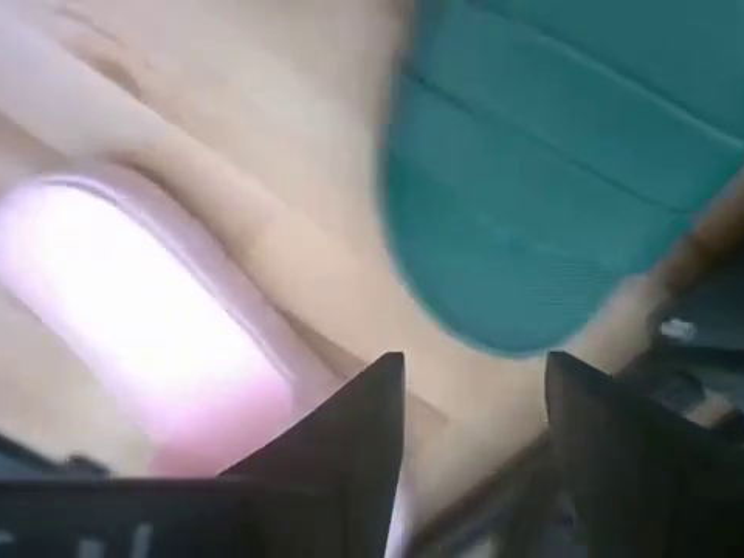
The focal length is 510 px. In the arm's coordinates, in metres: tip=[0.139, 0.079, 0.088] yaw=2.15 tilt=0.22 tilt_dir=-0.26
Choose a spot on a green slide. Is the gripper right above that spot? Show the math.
Green slide: at (594, 185)
Going straight down, the gripper lands at: (503, 226)
Error right in the picture ≈ 0.028 m
Error up in the picture ≈ 0.017 m
Picture right, in the arm's axes = (cos(yaw), sin(yaw)) = (cos(2.15), sin(2.15)) = (-0.547, 0.837)
Picture up, in the arm's axes = (-sin(yaw), cos(yaw)) = (-0.837, -0.547)
Move = error right · picture right + error up · picture up = 0.028 · (-0.547, 0.837) + 0.017 · (-0.837, -0.547) = (-0.030, 0.014) m
New position = tip + move = (0.139, 0.079) + (-0.030, 0.014) = (0.109, 0.093) m
Length of the move = √((-0.030)² + 0.014²) = 0.033 m
Lined up (within 0.02 m)? 0.033 ≥ 0.02, so no
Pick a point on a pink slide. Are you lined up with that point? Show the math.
Pink slide: at (146, 324)
Going straight down, the gripper lands at: (503, 226)
Error right in the picture ≈ -0.137 m
Error up in the picture ≈ -0.041 m
Picture right, in the arm's axes = (cos(yaw), sin(yaw)) = (cos(2.15), sin(2.15)) = (-0.547, 0.837)
Picture up, in the arm's axes = (-sin(yaw), cos(yaw)) = (-0.837, -0.547)
Move = error right · picture right + error up · picture up = -0.137 · (-0.547, 0.837) + (-0.041) · (-0.837, -0.547) = (0.109, -0.092) m
New position = tip + move = (0.139, 0.079) + (0.109, -0.092) = (0.248, -0.013) m
Length of the move = √(0.109² + (-0.092)²) = 0.143 m
Lined up (within 0.02 m)? 0.143 ≥ 0.02, so no
